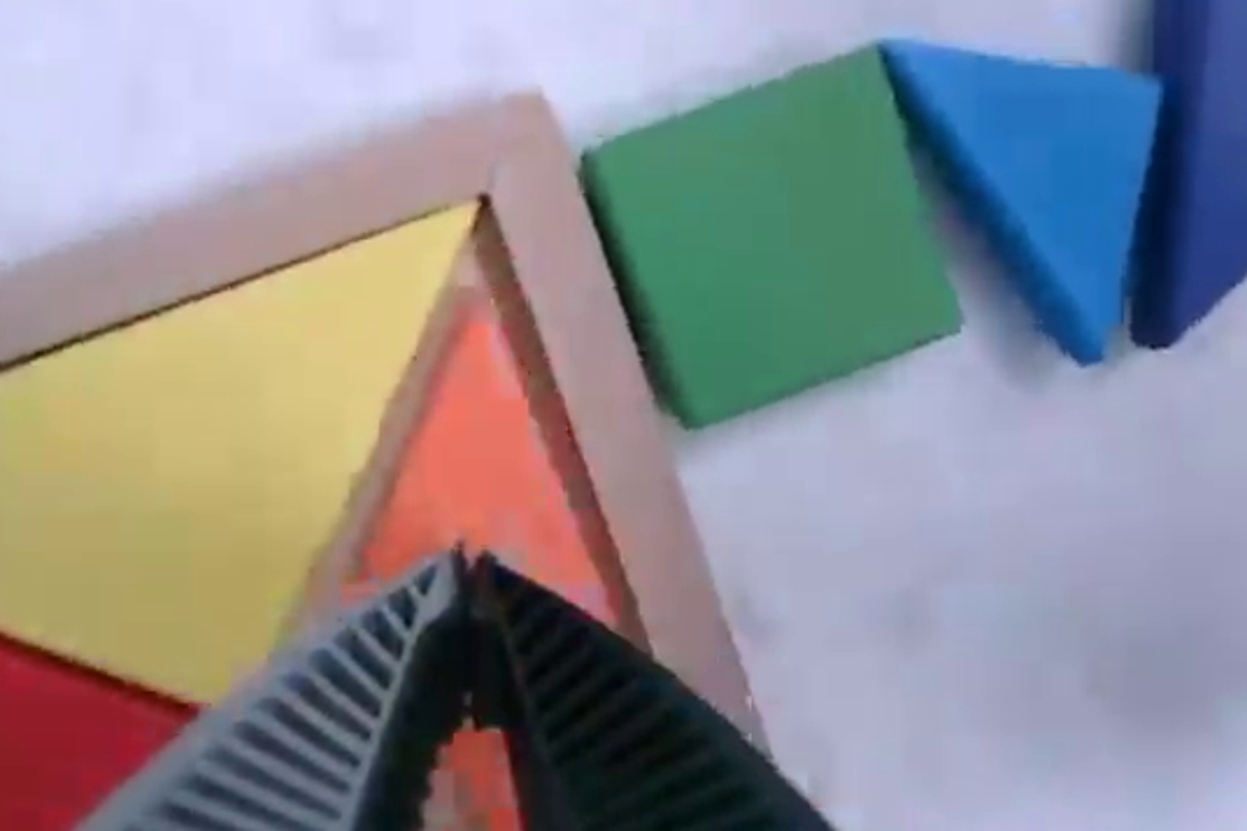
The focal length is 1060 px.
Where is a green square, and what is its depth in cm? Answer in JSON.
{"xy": [778, 264], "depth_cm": 11.6}
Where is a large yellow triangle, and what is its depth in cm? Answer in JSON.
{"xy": [122, 501], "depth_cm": 11.7}
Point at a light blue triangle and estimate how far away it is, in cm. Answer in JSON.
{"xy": [1043, 143], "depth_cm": 11.5}
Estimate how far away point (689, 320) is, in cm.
11.7
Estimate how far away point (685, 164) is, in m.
0.113
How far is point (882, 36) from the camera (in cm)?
12.0
